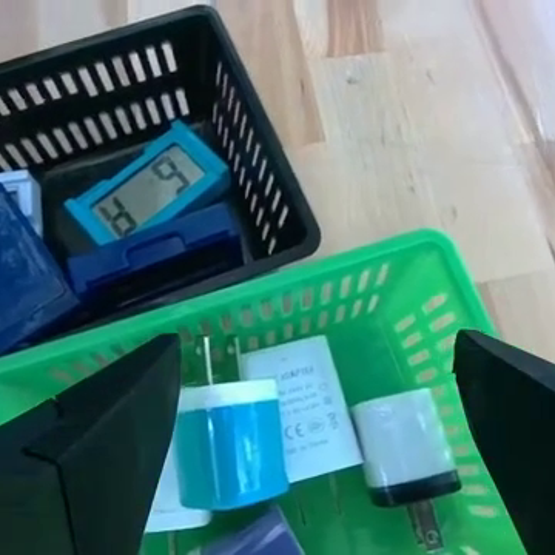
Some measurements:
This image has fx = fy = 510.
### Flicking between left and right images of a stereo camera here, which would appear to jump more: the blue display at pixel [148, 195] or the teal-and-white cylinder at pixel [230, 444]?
the teal-and-white cylinder

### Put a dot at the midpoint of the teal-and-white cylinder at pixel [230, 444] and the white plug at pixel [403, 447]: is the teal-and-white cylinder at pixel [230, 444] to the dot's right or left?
left

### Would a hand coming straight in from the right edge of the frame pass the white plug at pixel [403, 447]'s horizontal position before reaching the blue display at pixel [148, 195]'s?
yes

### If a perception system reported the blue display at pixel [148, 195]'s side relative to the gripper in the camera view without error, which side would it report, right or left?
left

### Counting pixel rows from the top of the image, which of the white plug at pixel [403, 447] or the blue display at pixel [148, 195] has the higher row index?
the white plug

